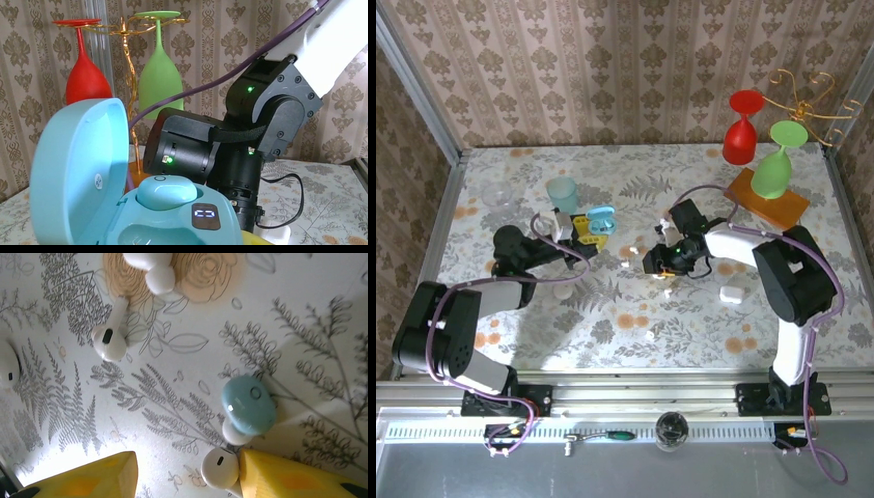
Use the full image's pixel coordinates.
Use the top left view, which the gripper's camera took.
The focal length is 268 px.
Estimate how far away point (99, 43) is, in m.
0.81
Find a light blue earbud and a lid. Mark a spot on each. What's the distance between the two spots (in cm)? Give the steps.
Light blue earbud: at (165, 191), depth ≈ 8.8 cm
Lid: at (77, 174), depth ≈ 7.1 cm
Offset across the image ≈ 2.4 cm
Depth offset = 8.8 - 7.1 = 1.7 cm
Straight-line distance = √(offset across the image² + depth offset²) = √(2.4² + 1.7²) = 2.9 cm
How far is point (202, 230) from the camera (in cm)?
7.5
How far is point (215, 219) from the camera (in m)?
0.08
